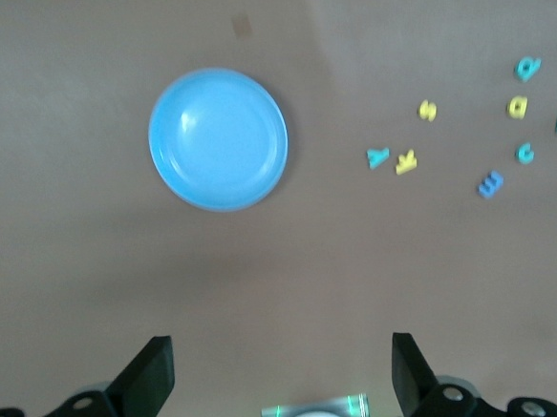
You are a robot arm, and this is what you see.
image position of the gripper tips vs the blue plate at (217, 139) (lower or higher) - lower
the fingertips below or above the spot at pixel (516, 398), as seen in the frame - above
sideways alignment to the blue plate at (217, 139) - left by 12.4 cm
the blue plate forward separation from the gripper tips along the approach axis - 39.3 cm
